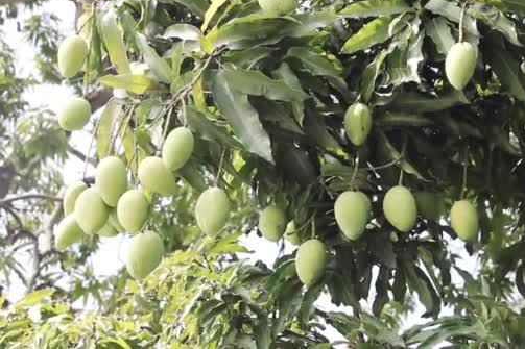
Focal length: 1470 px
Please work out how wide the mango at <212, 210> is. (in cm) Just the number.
7
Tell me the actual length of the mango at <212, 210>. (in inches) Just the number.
4
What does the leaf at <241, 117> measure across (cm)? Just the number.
5
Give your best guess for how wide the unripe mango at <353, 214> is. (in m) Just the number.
0.07
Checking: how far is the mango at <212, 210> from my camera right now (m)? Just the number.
2.84
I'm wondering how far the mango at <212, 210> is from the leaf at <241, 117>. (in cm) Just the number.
20
